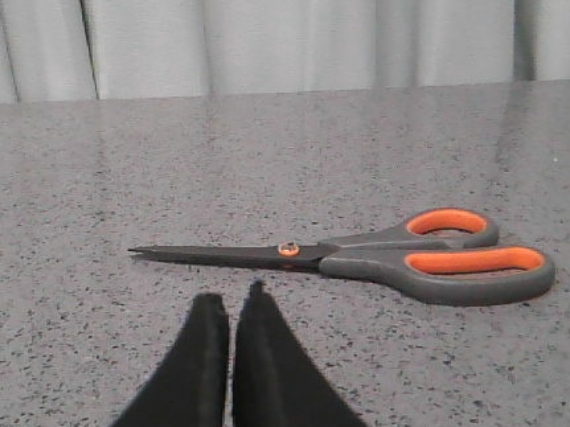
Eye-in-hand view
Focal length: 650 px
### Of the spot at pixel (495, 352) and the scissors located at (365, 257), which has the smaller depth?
the spot at pixel (495, 352)

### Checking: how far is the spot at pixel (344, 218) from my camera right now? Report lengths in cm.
37.6 cm

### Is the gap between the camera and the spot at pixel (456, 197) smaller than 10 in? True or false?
false

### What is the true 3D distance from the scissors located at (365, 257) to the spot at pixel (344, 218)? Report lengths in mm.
63 mm

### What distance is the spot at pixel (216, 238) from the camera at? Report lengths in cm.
35.1 cm

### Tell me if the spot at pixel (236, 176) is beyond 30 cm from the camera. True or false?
true

